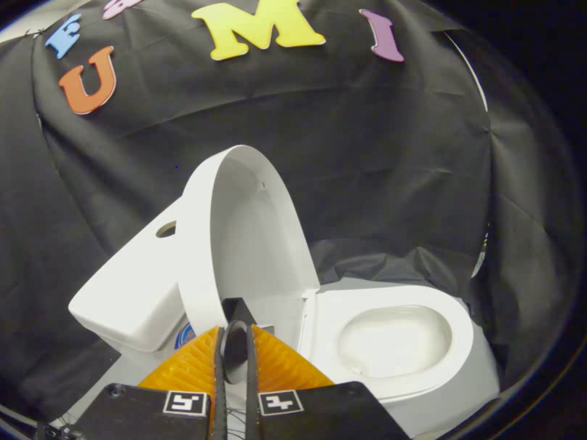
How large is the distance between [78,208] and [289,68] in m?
1.244

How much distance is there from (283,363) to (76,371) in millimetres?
1677

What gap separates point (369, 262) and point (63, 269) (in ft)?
5.317

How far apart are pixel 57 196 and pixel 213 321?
1.246m

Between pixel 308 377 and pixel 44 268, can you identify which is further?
pixel 44 268

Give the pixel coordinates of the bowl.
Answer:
[396,338]

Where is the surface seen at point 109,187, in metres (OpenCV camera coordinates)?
(-0.823, -0.196, 0.822)

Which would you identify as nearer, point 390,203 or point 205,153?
point 205,153

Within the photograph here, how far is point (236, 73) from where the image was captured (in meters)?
0.653

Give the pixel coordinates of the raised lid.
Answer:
[247,240]

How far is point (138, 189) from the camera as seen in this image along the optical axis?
2.805 feet

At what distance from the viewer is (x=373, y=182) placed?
94.7 centimetres

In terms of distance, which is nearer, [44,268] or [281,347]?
[281,347]

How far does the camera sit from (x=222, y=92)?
2.272 feet

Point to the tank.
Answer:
(134, 291)

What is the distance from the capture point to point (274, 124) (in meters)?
0.785

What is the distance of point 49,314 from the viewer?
61.6 centimetres

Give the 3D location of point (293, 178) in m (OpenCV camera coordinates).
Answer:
(0.005, -0.187, 0.918)

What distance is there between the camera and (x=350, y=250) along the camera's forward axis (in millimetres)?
1147

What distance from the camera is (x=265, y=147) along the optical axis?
2.736ft
